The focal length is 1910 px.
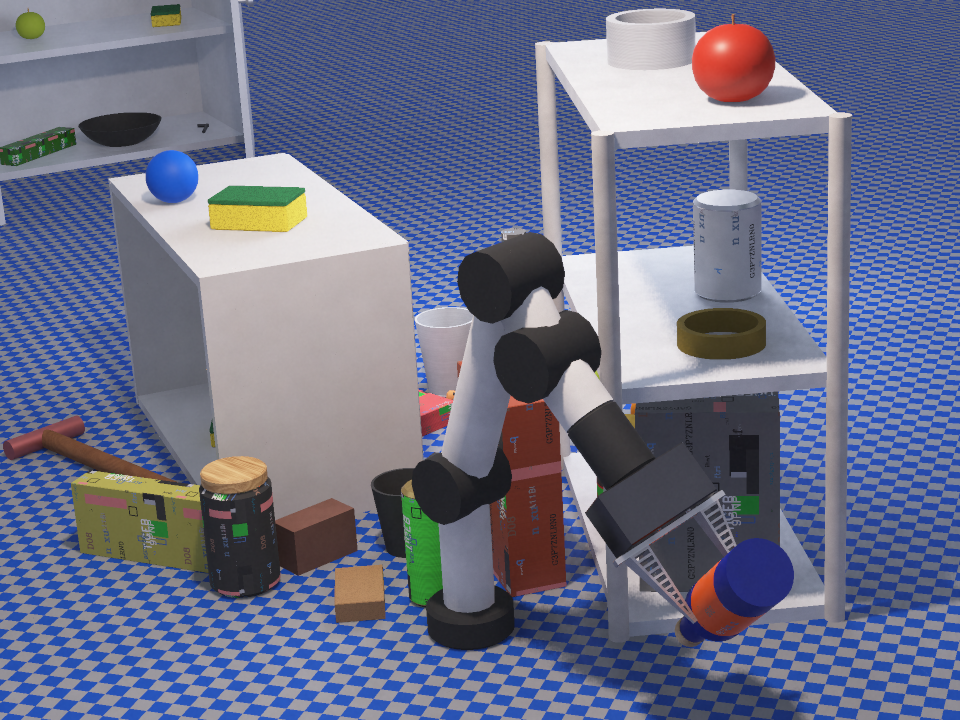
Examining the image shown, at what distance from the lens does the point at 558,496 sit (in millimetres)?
2036

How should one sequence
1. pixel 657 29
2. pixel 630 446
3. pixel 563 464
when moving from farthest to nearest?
pixel 563 464 > pixel 657 29 > pixel 630 446

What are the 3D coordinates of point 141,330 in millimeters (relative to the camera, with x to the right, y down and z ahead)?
(-466, -41, 2626)

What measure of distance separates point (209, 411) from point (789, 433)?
776mm

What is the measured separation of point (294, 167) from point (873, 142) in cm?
162.5

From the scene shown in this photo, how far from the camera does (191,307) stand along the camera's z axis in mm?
2643

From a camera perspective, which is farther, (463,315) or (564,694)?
(463,315)

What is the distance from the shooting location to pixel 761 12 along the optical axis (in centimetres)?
518.6

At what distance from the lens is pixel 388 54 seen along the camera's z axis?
492.0 cm

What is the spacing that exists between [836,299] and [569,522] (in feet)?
1.69

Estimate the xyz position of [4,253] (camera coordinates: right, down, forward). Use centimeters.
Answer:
(-84.8, -19.0, 340.2)

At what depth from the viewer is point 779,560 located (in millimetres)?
1633

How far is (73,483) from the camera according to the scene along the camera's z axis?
2.19 metres

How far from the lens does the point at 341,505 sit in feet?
7.14

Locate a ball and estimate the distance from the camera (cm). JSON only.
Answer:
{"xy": [171, 176], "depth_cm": 238.4}

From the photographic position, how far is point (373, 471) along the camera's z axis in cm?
227.4

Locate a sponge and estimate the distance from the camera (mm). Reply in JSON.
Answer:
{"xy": [257, 208], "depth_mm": 2270}

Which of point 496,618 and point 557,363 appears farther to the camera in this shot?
point 496,618

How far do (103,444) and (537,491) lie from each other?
0.76 m
